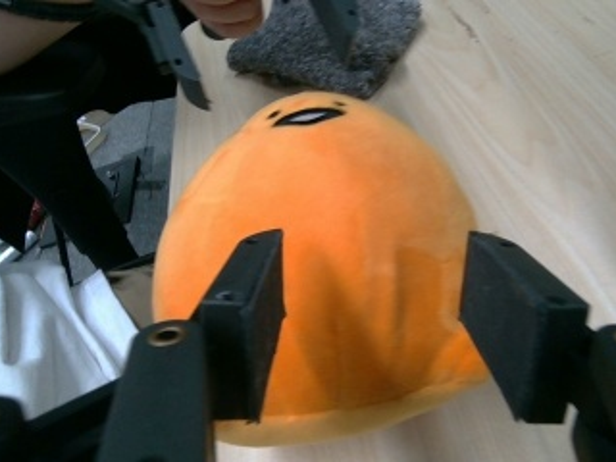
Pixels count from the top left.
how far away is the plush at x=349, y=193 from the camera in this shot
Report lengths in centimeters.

13.1cm

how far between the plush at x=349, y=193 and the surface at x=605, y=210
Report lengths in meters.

0.169m

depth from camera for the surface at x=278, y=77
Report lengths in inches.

14.1in

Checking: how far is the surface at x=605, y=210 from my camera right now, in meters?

0.215m

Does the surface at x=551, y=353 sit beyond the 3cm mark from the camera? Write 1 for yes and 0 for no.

1

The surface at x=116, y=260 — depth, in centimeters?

57.0cm

